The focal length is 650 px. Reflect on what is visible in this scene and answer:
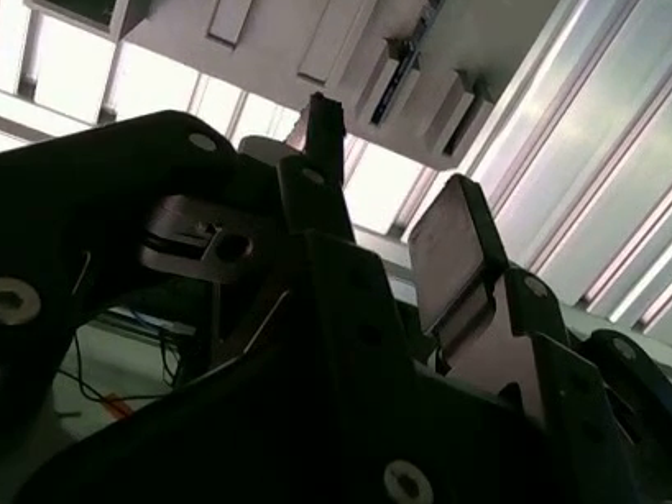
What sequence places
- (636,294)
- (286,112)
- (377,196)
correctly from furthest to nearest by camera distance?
(636,294) → (377,196) → (286,112)

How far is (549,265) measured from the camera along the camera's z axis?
0.358m

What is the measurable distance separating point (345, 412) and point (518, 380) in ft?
0.127

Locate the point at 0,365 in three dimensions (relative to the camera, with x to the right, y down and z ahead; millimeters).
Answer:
(-32, 11, 63)

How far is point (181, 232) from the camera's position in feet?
0.331

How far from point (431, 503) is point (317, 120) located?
3.56 inches

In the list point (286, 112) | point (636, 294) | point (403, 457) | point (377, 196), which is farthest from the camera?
point (636, 294)

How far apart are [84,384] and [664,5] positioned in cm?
142.8

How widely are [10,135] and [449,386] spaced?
31.0 centimetres

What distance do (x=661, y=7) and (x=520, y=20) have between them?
62 millimetres

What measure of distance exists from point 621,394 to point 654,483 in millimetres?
16

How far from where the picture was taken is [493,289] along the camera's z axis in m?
0.122

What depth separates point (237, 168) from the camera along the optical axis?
0.109 metres

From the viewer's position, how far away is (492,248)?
128 millimetres

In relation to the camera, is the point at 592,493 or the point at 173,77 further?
the point at 173,77

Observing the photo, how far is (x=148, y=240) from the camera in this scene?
101mm

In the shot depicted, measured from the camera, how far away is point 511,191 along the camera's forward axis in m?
0.332

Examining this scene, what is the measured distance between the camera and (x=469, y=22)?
277 mm

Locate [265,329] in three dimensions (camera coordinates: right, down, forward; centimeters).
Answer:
(-1.0, 1.1, 9.4)

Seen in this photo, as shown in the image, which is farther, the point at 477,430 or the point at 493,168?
the point at 493,168

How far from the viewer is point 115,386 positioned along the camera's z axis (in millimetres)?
1450

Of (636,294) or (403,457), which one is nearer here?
(403,457)

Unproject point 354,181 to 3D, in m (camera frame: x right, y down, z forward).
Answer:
(0.009, -0.037, 0.334)
